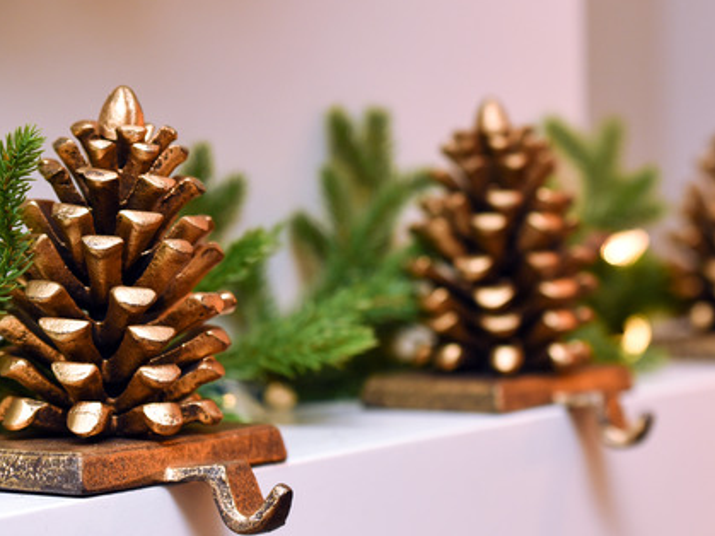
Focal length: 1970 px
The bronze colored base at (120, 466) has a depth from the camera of 0.69 meters.
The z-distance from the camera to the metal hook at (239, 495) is 0.69 meters.
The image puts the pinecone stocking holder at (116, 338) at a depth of 0.73 meters.
